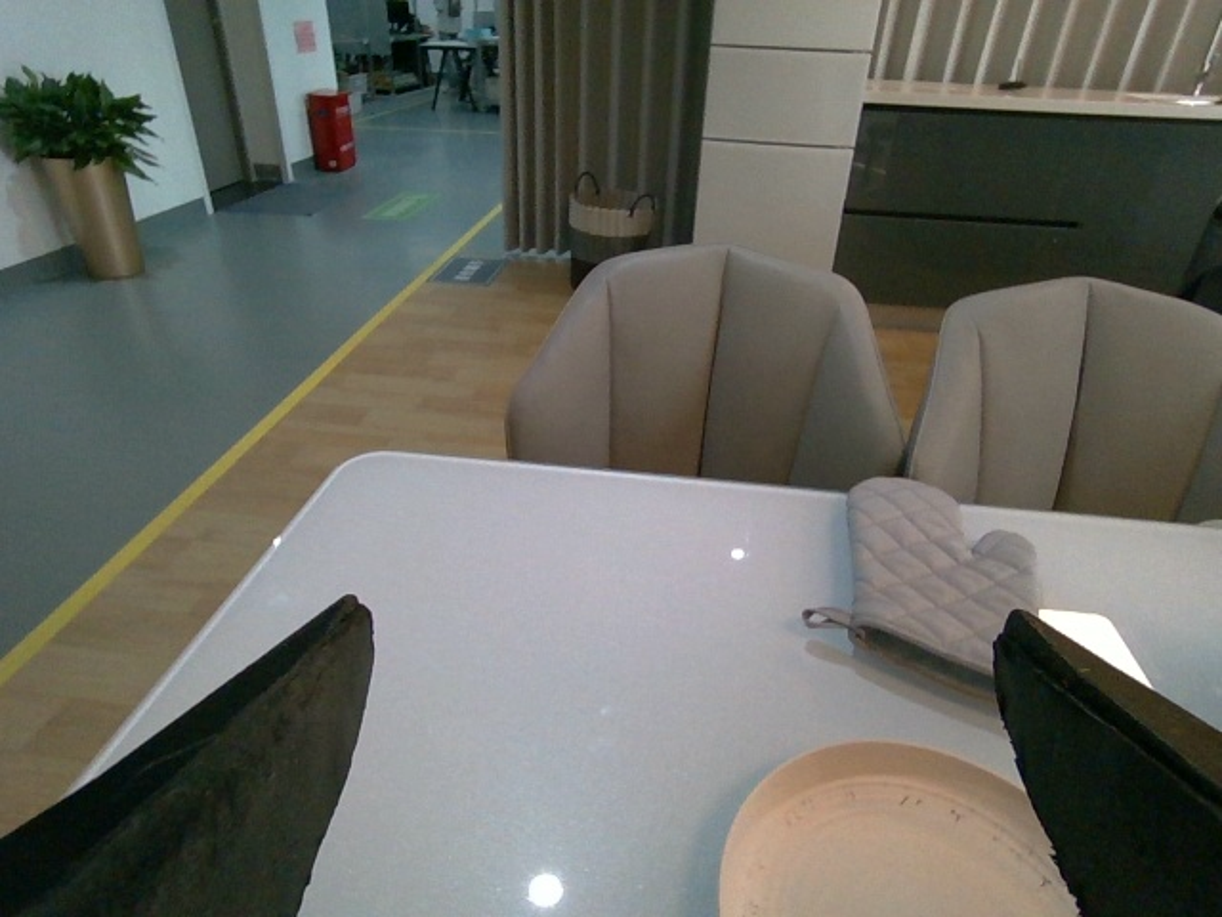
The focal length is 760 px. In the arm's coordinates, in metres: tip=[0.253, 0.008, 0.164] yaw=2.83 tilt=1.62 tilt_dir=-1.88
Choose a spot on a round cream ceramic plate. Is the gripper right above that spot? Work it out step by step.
Round cream ceramic plate: pixel (860, 830)
Where the gripper would land: below the image
Offset right in the image ≈ 0.146 m
Offset up in the image ≈ 0.213 m
Image right, in the arm's axes = (cos(yaw), sin(yaw)) = (cos(2.83), sin(2.83)) = (-0.952, 0.307)
Image up, in the arm's axes = (-sin(yaw), cos(yaw)) = (-0.307, -0.952)
Move = offset right · image right + offset up · image up = 0.146 · (-0.952, 0.307) + 0.213 · (-0.307, -0.952) = (-0.204, -0.158) m
Target = tip + move = (0.253, 0.008) + (-0.204, -0.158) = (0.049, -0.150) m
Length of the move = √((-0.204)² + (-0.158)²) = 0.258 m
Lined up (within 0.02 m)? 0.258 ≥ 0.02, so no
